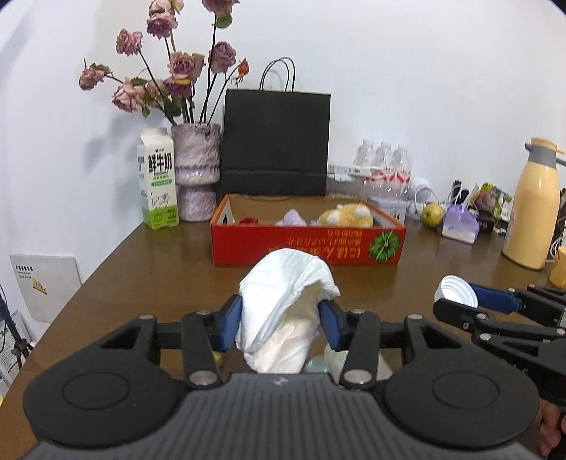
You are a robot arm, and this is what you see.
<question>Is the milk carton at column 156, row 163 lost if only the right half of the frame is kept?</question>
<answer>yes</answer>
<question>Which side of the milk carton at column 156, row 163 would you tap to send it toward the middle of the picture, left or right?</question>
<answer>left</answer>
